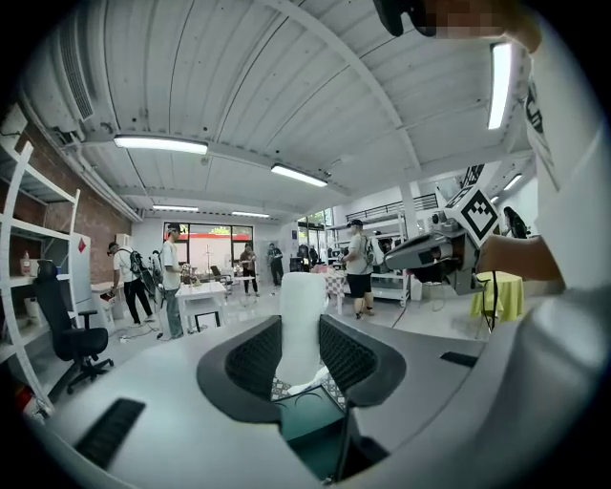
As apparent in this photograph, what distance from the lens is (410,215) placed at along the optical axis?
2.660 metres

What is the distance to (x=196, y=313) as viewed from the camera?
1363 mm

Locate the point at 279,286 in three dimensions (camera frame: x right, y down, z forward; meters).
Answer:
(-0.861, 1.502, 5.040)

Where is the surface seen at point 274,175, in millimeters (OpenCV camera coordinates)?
(-595, -1448, 2791)

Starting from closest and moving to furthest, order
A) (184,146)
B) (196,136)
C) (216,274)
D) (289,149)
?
(184,146), (196,136), (289,149), (216,274)

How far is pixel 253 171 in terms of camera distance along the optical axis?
2550mm

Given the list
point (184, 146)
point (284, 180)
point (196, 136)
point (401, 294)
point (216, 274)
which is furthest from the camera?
point (216, 274)

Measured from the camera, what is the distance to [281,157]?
7.394 ft

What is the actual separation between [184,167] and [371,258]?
11.755 feet

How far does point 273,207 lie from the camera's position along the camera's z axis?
4224 millimetres

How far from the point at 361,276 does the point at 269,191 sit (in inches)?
114.96

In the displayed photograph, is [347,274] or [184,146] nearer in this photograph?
[184,146]

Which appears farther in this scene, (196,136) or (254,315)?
(254,315)

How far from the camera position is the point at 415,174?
98.41 inches

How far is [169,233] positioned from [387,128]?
3.416 metres

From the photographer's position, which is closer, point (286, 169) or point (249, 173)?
point (286, 169)

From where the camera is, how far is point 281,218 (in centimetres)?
503.1

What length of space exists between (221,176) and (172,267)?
2.002 metres

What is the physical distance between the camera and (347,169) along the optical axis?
108.21 inches

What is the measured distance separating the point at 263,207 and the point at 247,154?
2181 mm

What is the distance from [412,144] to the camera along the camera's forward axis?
178.2cm

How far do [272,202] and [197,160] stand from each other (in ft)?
8.137

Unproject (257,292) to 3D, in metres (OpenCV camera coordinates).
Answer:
(-1.426, 1.504, 4.241)
